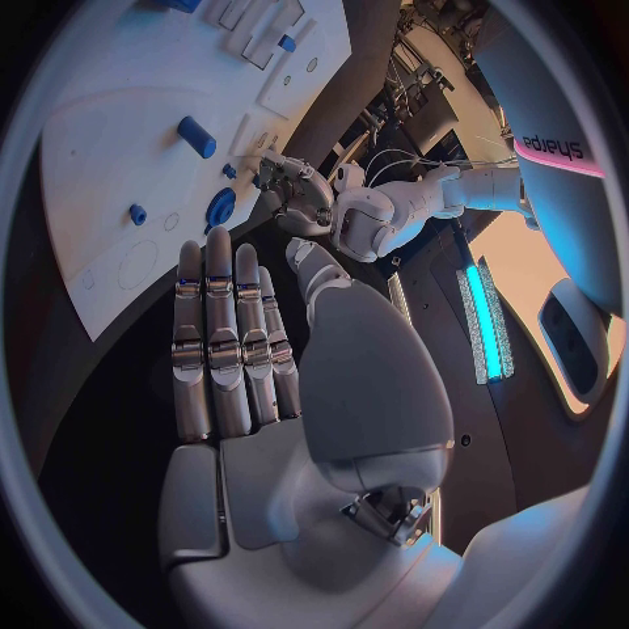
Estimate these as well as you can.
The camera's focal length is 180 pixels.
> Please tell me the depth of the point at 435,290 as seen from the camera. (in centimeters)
184.3
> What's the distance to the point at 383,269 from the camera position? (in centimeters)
306.4
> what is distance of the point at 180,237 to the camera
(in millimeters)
217
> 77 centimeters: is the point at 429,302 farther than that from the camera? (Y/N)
Y
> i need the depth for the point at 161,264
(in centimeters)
20.9
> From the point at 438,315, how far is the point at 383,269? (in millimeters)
1536
